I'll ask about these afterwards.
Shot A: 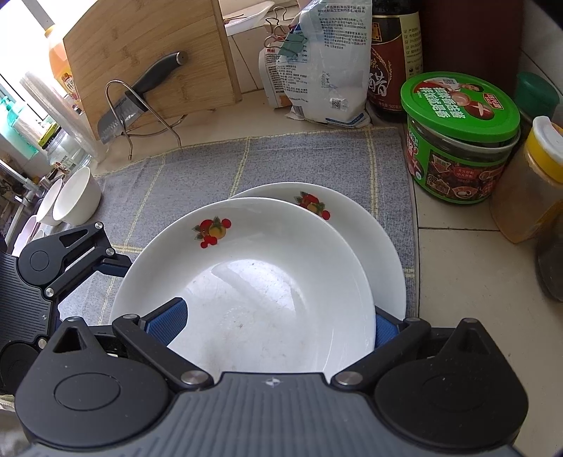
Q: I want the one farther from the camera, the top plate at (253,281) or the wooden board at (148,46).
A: the wooden board
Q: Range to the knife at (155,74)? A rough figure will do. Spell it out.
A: two hundred fifty-four millimetres
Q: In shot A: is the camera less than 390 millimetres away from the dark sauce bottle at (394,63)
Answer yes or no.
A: yes
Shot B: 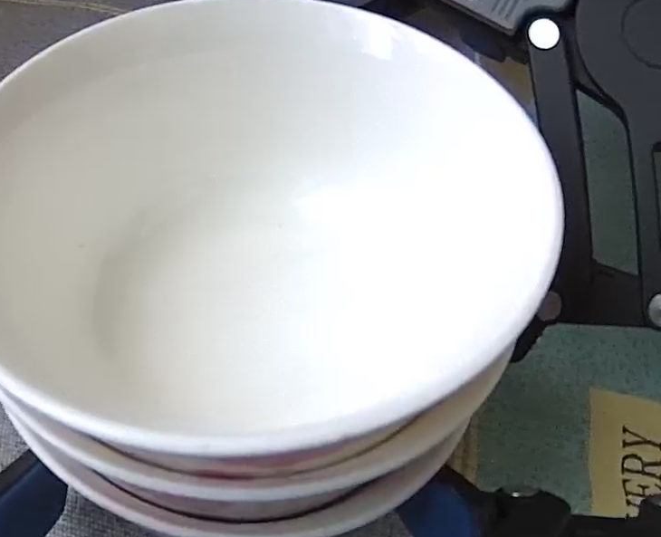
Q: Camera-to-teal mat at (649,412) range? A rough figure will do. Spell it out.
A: two hundred eleven millimetres
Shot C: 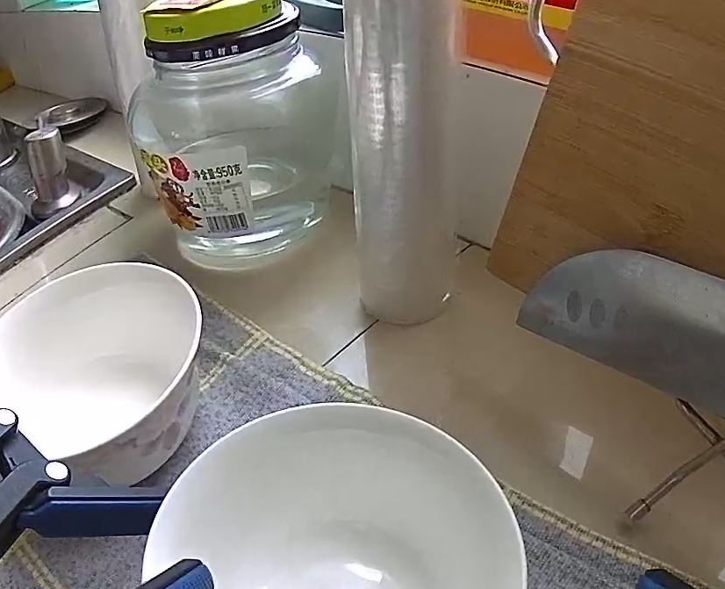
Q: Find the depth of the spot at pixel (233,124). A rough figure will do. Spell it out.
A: three hundred sixteen millimetres
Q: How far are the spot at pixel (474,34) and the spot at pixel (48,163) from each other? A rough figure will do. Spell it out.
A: three hundred twenty-one millimetres
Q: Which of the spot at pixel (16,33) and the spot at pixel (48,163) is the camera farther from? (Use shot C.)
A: the spot at pixel (16,33)
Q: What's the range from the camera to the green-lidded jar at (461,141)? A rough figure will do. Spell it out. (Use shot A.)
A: one hundred thirty-one millimetres
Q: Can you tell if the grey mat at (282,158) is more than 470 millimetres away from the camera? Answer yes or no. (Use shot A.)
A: no
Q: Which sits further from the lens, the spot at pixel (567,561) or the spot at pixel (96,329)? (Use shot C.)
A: the spot at pixel (96,329)
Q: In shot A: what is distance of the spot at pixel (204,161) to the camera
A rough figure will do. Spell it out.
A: three hundred twenty-four millimetres
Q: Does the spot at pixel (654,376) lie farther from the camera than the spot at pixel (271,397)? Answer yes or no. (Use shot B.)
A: yes
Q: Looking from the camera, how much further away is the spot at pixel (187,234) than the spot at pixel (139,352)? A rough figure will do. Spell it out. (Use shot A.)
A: one hundred thirteen millimetres
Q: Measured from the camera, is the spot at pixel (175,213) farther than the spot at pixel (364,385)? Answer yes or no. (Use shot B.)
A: yes
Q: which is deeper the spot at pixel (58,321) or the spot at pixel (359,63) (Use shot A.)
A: the spot at pixel (359,63)
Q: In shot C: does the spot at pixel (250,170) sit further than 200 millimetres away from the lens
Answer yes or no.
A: yes
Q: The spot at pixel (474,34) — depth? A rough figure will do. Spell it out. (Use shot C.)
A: three hundred twelve millimetres
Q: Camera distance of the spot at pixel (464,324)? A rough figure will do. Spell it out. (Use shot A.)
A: seventy-seven millimetres
